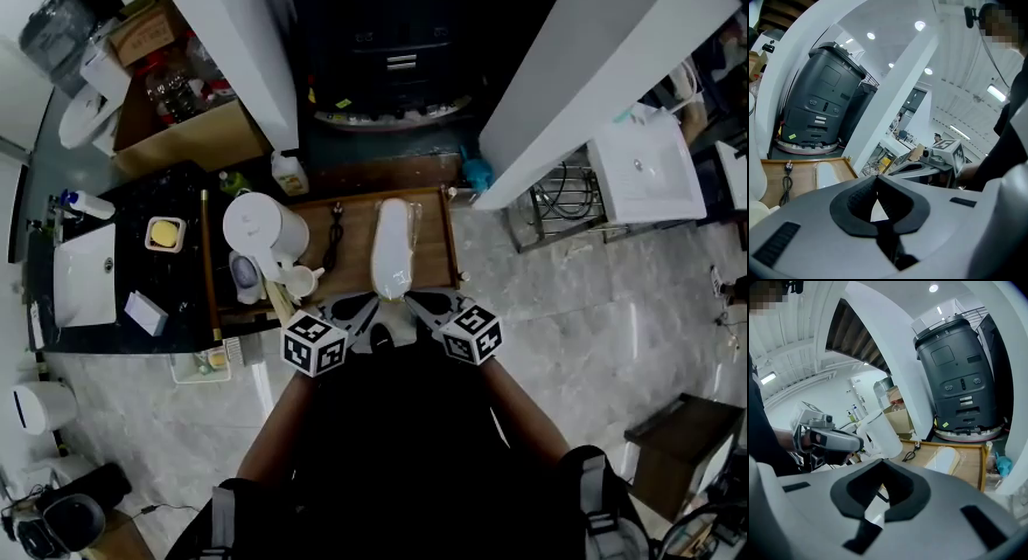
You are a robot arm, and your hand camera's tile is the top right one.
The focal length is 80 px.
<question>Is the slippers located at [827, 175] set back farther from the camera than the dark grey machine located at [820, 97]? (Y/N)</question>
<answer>N.</answer>
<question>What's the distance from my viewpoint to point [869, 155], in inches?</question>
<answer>Approximately 37 inches.</answer>
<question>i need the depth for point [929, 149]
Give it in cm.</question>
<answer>Approximately 22 centimetres.</answer>
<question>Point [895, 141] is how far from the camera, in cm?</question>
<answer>Approximately 134 centimetres.</answer>
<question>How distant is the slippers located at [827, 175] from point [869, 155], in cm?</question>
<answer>Approximately 68 centimetres.</answer>
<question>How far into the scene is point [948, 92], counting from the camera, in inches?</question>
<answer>Approximately 83 inches.</answer>
